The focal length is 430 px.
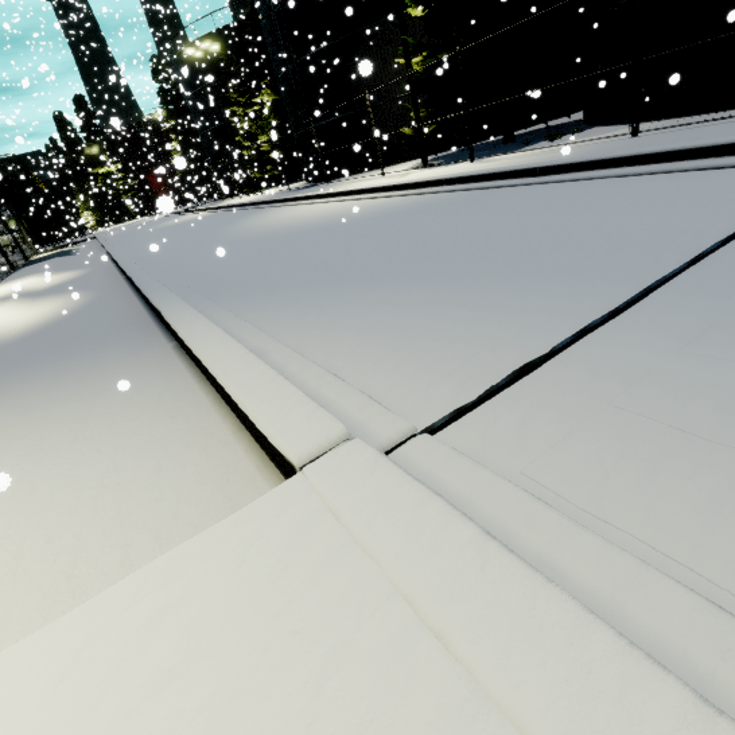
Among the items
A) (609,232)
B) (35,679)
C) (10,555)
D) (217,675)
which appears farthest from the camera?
(609,232)

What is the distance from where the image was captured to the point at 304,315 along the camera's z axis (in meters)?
4.97

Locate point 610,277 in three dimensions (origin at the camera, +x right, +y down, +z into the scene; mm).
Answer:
(2111, -780, 3804)

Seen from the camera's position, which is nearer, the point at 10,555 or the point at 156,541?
the point at 156,541

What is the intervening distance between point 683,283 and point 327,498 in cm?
325

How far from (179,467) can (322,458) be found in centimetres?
166

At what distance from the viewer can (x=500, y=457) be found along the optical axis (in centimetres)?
221

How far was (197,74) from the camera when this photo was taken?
121 ft

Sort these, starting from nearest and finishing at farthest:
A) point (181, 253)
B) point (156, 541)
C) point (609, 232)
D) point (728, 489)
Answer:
point (728, 489) < point (156, 541) < point (609, 232) < point (181, 253)

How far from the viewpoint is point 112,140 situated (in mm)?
62003

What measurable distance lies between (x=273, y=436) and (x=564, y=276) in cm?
319

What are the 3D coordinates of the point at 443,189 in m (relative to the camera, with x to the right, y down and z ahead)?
(1.86, -4.40, 10.66)

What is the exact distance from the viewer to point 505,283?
14.1ft

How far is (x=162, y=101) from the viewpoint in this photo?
4511 centimetres

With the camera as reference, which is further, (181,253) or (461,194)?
(181,253)

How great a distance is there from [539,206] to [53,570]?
728cm

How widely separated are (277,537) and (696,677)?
1367 mm

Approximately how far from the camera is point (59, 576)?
248 centimetres

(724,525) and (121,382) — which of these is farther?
(121,382)

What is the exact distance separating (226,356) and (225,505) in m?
1.32

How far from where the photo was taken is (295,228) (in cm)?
1176

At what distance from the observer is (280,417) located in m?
2.49

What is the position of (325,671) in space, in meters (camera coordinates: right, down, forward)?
(-0.12, 0.87, 1.24)
